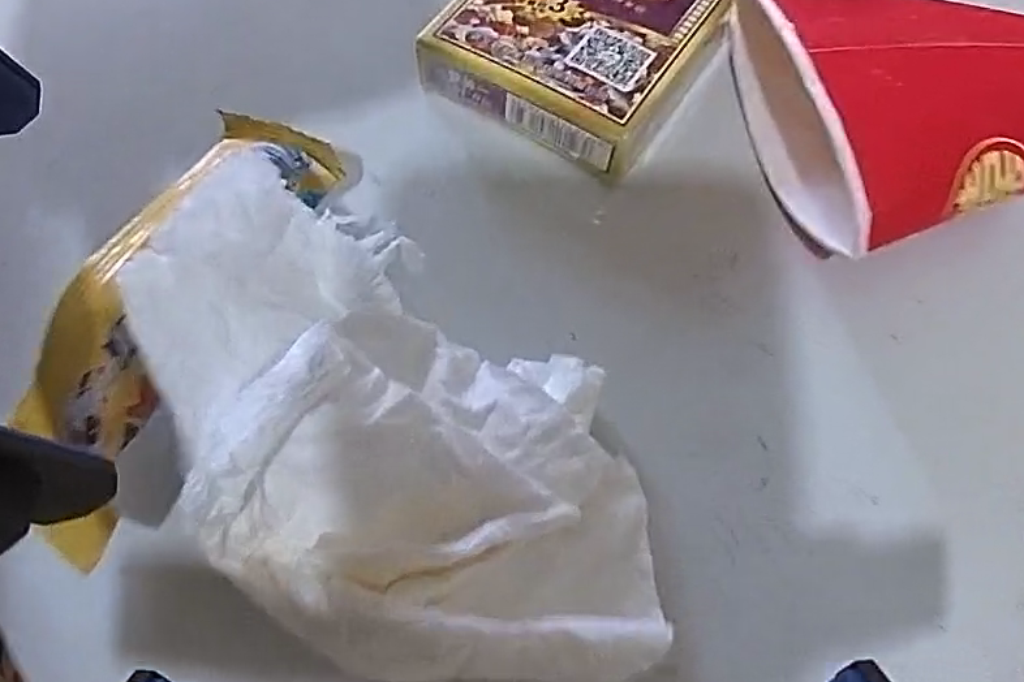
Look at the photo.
To drag a cursor across this photo from the white tissue wad at 420,503 to the red paper cup at 890,115, which way would you move the mouse, left or right? Answer: right
If the red paper cup at 890,115 were shoved to the right across the picture, would it head toward the edge or the middle? Answer: the edge
